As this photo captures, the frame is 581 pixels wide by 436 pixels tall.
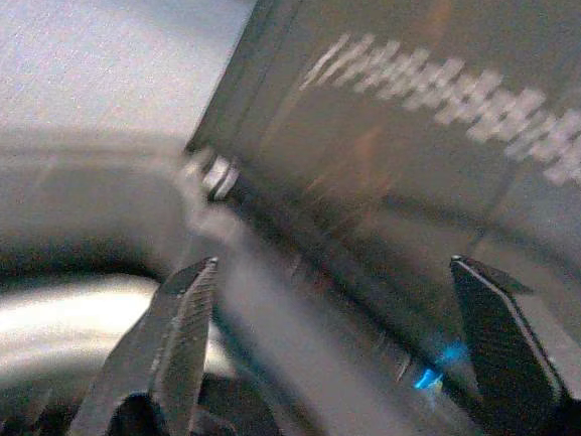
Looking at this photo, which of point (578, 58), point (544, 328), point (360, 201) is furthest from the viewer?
point (360, 201)

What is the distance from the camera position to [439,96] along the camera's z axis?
0.23m

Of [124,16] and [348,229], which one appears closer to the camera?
[348,229]

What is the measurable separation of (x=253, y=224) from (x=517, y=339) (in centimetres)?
24.0

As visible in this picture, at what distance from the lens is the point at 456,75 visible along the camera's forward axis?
0.740ft

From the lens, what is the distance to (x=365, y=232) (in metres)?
0.27

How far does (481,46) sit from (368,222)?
0.12 m

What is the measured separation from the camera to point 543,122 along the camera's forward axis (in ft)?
0.66

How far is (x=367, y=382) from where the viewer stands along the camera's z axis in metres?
0.24

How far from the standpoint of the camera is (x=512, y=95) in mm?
208

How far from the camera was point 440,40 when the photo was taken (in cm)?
23.0

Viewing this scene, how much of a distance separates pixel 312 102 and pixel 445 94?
95mm

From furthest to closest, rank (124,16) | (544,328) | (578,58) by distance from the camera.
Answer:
(124,16), (578,58), (544,328)

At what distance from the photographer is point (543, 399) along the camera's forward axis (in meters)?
0.07

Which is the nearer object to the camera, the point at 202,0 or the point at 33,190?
the point at 33,190

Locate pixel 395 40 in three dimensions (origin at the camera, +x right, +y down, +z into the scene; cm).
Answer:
(6.4, -10.8, 24.8)

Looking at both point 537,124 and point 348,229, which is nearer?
point 537,124

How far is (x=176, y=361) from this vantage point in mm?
76

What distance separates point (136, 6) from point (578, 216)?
1.425 feet

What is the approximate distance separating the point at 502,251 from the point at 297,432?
17.9 centimetres

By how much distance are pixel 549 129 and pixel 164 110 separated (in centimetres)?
42.2

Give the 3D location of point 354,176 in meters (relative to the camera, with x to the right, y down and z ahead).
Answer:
(0.043, -0.028, 0.275)

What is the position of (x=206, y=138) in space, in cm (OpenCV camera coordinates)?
(-7.1, -6.8, 34.9)
